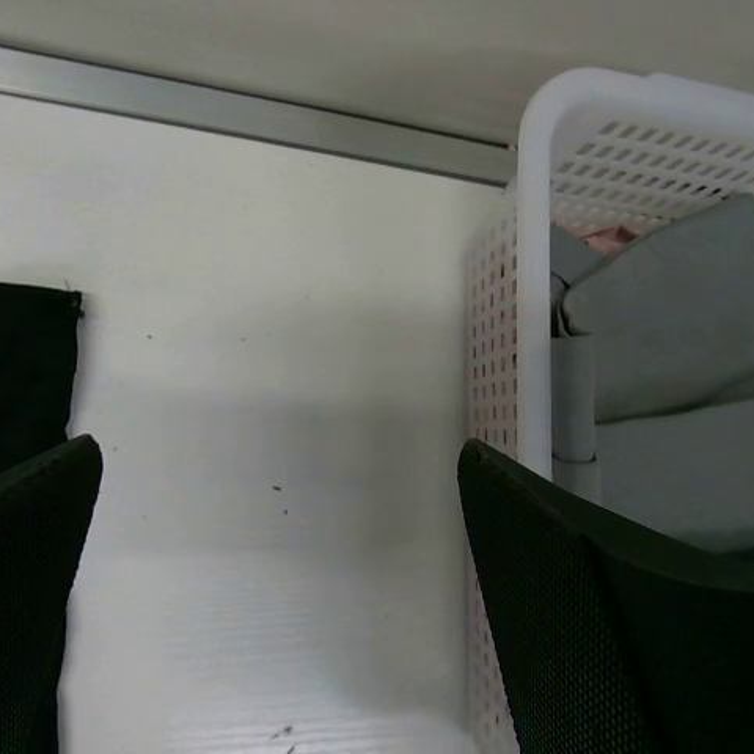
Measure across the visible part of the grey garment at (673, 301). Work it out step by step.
Real span ≈ 8.0 cm
Endpoints: (645, 238), (714, 393)
Apparent span = √((714 − 645)² + (393 − 238)²) = 170 px
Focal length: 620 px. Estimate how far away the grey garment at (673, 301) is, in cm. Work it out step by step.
Depth = focal length × real span / apparent span = 620 × 8.0 / 170 = 29.2 cm
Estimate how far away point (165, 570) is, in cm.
28.0
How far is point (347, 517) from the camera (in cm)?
30.8
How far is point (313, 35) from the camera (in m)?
0.29
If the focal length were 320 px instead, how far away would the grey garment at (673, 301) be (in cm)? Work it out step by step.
Depth = focal length × real span / apparent span = 320 × 8.0 / 170 = 15.1 cm
